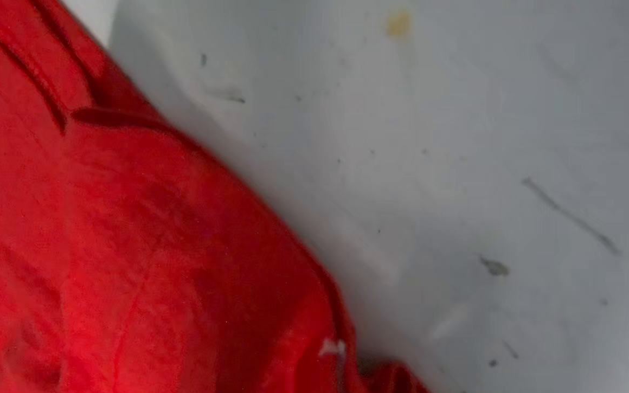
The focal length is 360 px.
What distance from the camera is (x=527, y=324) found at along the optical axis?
0.075 metres

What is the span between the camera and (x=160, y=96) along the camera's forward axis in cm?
9.5

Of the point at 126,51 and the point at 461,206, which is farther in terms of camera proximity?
the point at 126,51

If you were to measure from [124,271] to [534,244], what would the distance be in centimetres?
9.9

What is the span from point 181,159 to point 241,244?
0.025m

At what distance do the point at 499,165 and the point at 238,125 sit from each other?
0.056 metres

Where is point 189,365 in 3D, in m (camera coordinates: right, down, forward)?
(-0.034, 0.043, 0.096)

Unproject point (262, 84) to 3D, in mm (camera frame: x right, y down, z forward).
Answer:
(-12, -24, 83)

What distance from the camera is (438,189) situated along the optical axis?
0.075 m

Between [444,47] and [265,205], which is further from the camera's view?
[265,205]

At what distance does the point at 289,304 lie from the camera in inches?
3.40

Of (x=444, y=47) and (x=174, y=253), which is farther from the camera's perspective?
(x=174, y=253)

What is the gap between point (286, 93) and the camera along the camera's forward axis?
3.20 inches

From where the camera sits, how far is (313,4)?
0.242ft

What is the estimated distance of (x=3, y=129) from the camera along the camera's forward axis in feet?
0.374

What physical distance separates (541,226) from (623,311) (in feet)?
0.062

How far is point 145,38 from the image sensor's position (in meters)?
0.092

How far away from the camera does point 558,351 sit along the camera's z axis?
0.244 feet

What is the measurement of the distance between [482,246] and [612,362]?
29 millimetres

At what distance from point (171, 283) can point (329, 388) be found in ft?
0.154

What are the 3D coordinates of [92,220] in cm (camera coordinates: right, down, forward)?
(-6.3, 0.7, 9.8)
